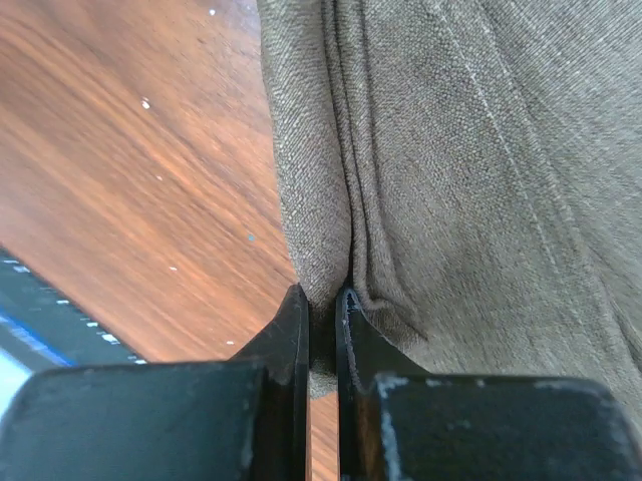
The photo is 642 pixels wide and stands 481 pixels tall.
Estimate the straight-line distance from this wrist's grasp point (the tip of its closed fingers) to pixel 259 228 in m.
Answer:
0.039

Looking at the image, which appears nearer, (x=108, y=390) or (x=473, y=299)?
(x=108, y=390)

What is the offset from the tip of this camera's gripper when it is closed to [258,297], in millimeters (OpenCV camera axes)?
(-31, 5, 34)

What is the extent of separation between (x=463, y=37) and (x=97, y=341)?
265 millimetres

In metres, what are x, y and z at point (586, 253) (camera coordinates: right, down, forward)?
(0.079, 0.002, 0.120)

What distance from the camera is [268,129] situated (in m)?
0.138

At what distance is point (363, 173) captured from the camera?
0.414 feet

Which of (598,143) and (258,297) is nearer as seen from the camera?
(598,143)

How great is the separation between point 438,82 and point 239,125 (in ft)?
0.232

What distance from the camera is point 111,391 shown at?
0.033m

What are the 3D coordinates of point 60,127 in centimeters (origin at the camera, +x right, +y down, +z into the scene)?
(-11.8, -5.2, 17.2)

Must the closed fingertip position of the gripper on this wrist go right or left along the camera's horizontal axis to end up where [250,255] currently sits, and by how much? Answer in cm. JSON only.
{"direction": "left", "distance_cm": 3.3}

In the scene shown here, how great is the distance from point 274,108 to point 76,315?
21.3 centimetres

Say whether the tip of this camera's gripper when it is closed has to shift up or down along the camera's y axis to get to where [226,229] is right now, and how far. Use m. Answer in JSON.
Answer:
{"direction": "up", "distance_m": 0.025}

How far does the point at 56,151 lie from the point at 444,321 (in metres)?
0.187

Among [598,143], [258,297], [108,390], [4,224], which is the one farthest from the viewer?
[4,224]

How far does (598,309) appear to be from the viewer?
0.418ft

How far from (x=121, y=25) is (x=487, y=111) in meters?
0.127

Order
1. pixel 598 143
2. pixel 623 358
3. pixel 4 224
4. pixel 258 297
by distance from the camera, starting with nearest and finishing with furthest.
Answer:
pixel 598 143
pixel 623 358
pixel 258 297
pixel 4 224

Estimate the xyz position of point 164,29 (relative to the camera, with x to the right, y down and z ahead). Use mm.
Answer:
(-56, -74, 133)

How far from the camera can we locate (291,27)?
10.4 centimetres

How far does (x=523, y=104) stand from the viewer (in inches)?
4.19

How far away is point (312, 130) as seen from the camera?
11.2 cm

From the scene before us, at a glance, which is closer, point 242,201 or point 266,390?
point 266,390

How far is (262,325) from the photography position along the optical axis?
0.192 meters

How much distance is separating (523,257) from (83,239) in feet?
0.684

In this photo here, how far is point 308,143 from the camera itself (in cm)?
11.3
